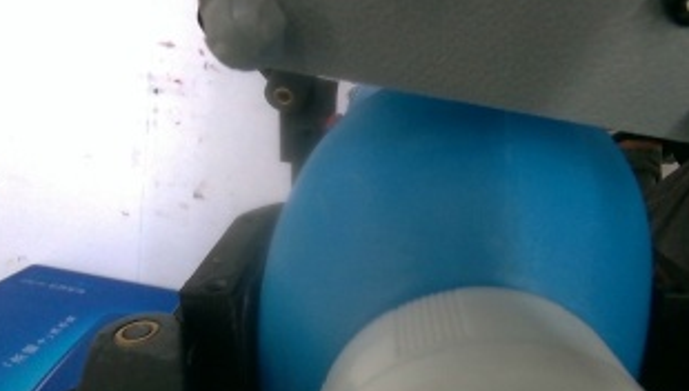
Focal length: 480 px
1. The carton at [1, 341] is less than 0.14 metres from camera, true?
No
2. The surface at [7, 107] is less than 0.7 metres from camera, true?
Yes
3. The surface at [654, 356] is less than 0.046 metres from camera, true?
No
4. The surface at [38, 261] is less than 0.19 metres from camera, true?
No
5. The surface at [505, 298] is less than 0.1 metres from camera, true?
Yes
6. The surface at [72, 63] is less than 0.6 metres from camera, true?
Yes
